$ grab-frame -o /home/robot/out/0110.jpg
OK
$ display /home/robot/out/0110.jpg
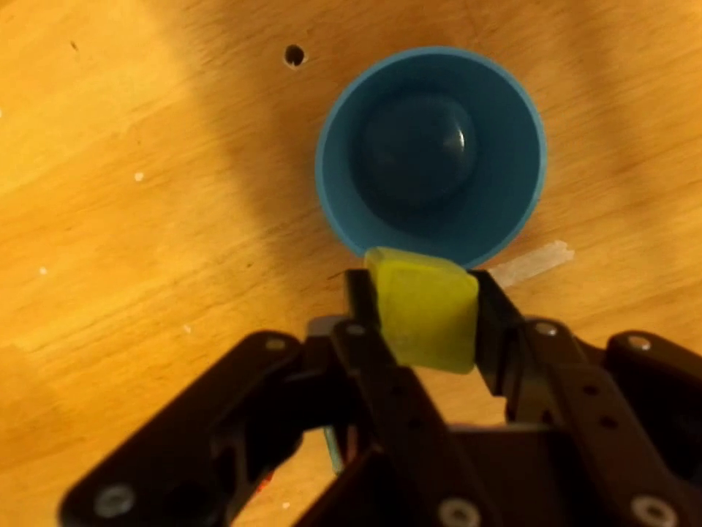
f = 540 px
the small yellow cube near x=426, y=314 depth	15.6 centimeters
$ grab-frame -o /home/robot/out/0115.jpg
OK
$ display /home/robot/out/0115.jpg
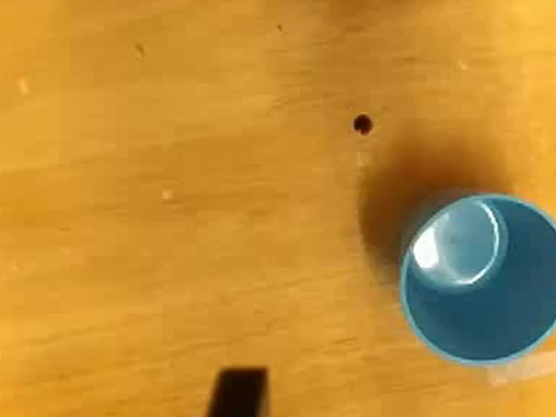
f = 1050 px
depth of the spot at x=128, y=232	58.1 centimeters
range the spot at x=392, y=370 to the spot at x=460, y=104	15.3 centimeters
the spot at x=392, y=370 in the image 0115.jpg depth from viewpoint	59.3 centimeters
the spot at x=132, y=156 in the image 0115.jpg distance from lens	57.5 centimeters
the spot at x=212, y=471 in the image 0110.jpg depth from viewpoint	8.7 centimeters
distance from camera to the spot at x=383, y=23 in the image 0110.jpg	28.5 centimeters
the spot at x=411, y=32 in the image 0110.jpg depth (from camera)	28.3 centimeters
